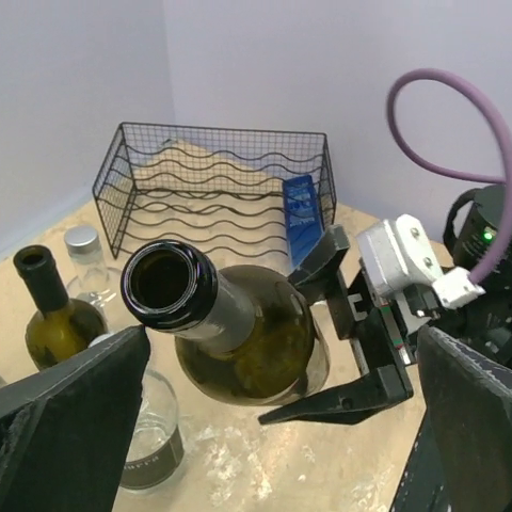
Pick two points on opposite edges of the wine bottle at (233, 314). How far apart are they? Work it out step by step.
Actual size ≈ 7.0 cm
Endpoints: (180, 362), (280, 274)
Apparent size = √((280 - 180)² + (362 - 274)²) = 133 px
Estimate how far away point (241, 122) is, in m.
0.981
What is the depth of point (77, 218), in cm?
84.1
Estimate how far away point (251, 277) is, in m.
0.242
